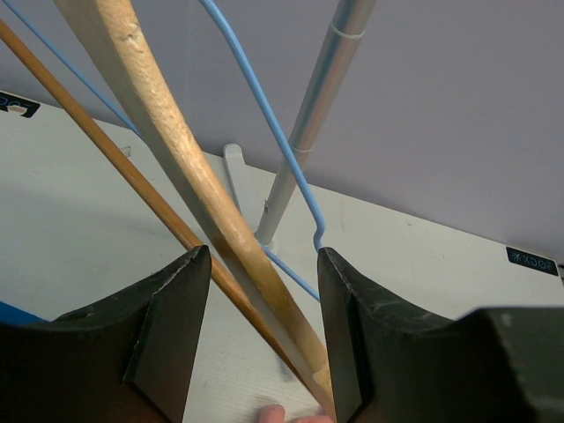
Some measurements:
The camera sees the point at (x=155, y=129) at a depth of 0.114 m.
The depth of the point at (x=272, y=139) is 0.570 m.
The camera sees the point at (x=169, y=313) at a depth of 0.095 m.
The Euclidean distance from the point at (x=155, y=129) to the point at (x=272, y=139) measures 0.467 m.
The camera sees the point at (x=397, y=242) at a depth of 0.604 m.
